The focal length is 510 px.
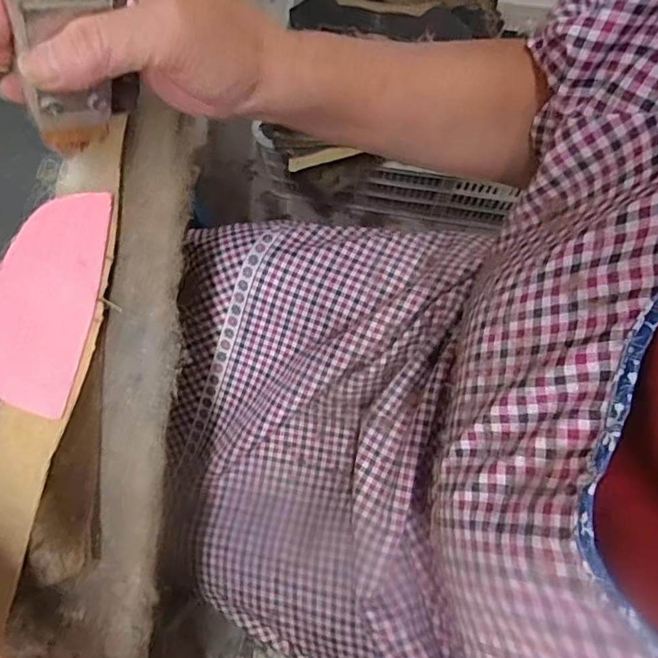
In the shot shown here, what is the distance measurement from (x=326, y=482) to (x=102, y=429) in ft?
0.875

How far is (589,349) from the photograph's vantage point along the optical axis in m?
0.227

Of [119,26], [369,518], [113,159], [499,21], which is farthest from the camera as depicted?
[499,21]

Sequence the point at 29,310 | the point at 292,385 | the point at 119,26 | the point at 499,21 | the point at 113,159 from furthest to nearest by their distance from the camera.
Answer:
the point at 499,21, the point at 292,385, the point at 113,159, the point at 29,310, the point at 119,26

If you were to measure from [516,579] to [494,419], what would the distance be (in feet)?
0.241

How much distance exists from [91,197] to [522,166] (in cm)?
28.8

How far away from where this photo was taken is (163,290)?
1.023 ft

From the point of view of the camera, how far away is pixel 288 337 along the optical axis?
507mm

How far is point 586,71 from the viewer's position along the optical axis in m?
0.266

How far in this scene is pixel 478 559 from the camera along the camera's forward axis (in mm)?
248

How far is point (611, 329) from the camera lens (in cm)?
22.2

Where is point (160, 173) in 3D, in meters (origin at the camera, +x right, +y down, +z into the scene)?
(-0.113, -0.104, 0.334)

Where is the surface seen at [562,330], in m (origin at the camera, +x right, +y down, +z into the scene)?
(0.111, 0.001, 0.245)

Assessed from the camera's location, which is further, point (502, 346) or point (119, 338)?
point (119, 338)

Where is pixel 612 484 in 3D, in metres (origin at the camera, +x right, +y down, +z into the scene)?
(0.112, 0.061, 0.207)

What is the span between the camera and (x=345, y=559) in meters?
0.463

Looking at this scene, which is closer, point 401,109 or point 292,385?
point 401,109

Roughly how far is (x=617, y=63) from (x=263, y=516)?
45.9cm

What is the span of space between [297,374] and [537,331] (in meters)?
0.266

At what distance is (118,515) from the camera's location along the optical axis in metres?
0.278

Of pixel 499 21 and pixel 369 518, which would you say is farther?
pixel 499 21

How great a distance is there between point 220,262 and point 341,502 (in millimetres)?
261

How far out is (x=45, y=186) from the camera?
31.1 cm
